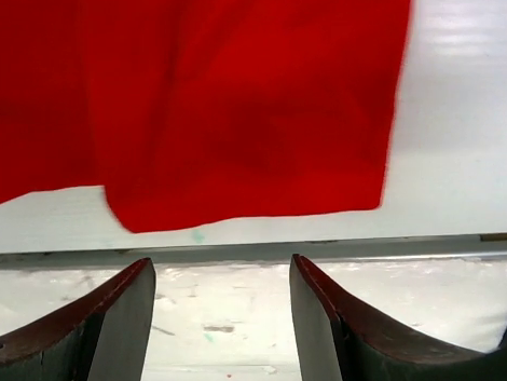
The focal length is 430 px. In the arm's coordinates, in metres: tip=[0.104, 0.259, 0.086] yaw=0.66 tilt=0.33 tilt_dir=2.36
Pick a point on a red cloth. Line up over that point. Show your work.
Red cloth: at (211, 85)
Where the gripper would land: (231, 193)
Error right in the image ≈ -0.006 m
Error up in the image ≈ 0.049 m
Image right, in the arm's axes = (cos(yaw), sin(yaw)) = (cos(0.66), sin(0.66)) = (0.790, 0.613)
Image up, in the arm's axes = (-sin(yaw), cos(yaw)) = (-0.613, 0.790)
Move = error right · image right + error up · image up = -0.006 · (0.790, 0.613) + 0.049 · (-0.613, 0.790) = (-0.035, 0.035) m
Target = tip + move = (0.104, 0.259) + (-0.035, 0.035) = (0.069, 0.294) m
Length of the move = √((-0.035)² + 0.035²) = 0.049 m
Already lined up (within 0.02 m)? 0.049 ≥ 0.02, so no
